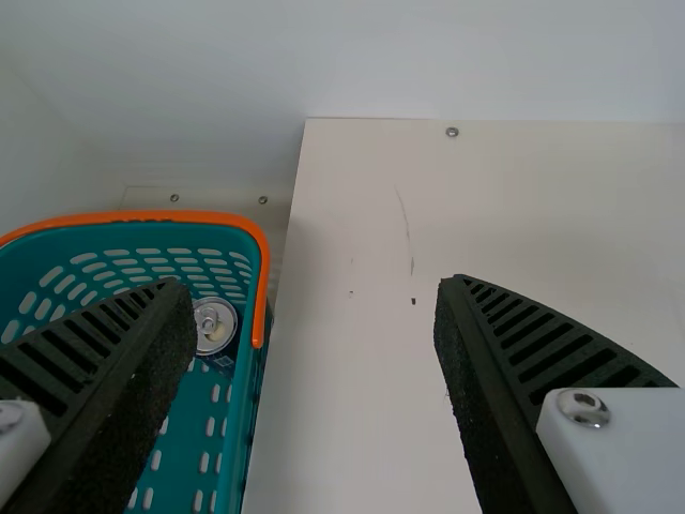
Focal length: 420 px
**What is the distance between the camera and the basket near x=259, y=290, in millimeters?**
It's about 323 millimeters away.

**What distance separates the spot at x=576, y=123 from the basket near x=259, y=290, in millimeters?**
Approximately 392 millimeters.

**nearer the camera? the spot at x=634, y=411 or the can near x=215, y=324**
The spot at x=634, y=411 is nearer the lens.

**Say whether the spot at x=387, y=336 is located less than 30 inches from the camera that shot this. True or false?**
true

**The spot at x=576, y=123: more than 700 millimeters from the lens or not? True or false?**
false

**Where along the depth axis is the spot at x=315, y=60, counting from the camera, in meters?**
Roughly 0.421 meters.

